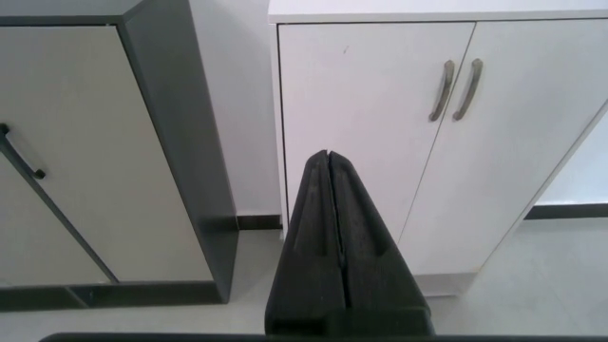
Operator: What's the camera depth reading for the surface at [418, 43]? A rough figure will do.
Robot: It's about 0.41m away.
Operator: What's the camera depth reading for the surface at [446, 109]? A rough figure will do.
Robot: It's about 0.48m away.
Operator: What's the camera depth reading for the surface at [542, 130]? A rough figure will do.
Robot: It's about 0.52m away.
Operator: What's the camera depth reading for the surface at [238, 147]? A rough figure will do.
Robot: It's about 0.87m away.
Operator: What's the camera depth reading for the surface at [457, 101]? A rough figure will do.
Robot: It's about 0.47m away.
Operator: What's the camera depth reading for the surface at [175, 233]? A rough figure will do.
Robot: It's about 0.66m away.
